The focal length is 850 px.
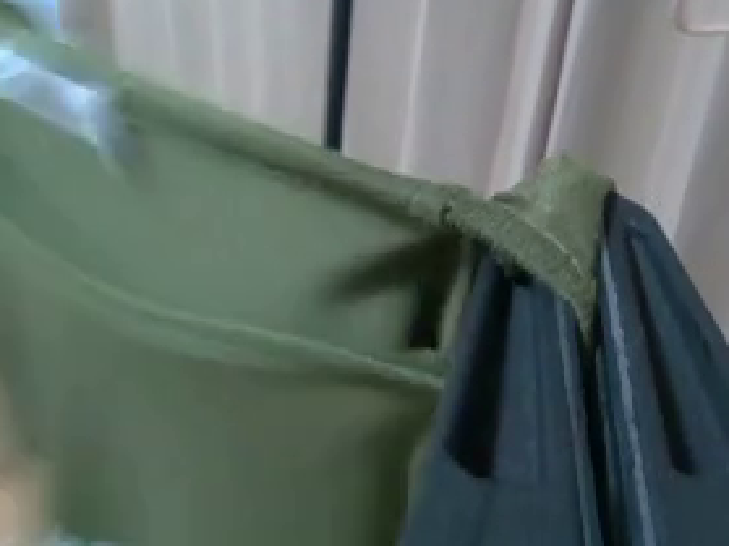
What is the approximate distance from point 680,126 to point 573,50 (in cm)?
14.2

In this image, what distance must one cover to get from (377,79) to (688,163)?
456mm

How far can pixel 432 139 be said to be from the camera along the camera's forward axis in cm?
108.5

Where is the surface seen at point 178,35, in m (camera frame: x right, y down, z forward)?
(-0.280, -0.373, 1.402)

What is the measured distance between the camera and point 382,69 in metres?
1.102

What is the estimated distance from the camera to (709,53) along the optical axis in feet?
2.489

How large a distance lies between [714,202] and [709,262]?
7.9 cm

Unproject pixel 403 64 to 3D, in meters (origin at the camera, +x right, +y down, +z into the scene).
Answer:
(0.053, -0.257, 1.058)

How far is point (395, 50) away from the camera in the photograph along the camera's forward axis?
1.060 meters

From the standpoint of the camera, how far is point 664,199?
87.4cm

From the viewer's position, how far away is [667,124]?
84.2 centimetres

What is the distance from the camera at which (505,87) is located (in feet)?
3.274

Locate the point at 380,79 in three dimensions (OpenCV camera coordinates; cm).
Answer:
(2.6, -25.0, 112.0)

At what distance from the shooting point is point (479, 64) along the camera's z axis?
99.4 cm

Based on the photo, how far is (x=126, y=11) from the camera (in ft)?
4.728
